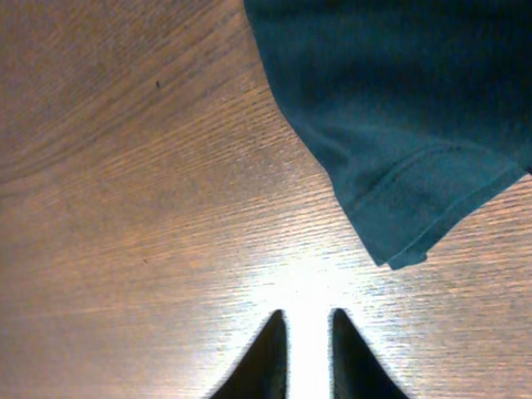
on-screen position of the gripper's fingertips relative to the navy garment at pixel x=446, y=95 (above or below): below
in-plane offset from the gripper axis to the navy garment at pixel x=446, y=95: 45 mm right, 51 mm up
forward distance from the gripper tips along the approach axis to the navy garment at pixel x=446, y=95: 51 mm
